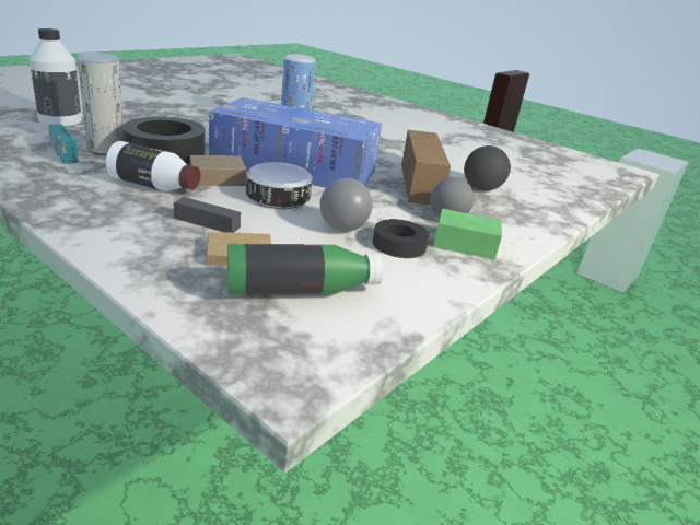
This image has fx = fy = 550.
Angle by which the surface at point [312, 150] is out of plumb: 0°
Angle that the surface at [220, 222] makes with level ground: 90°
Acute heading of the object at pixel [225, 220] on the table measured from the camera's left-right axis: 19°
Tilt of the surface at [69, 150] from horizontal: 90°
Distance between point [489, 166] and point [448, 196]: 14 cm
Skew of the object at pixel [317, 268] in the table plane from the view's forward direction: 74°
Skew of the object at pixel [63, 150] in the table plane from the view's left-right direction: 53°
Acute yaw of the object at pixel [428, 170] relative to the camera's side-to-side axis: 89°
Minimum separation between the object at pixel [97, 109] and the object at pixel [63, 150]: 2 cm
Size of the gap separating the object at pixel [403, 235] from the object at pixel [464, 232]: 1 cm
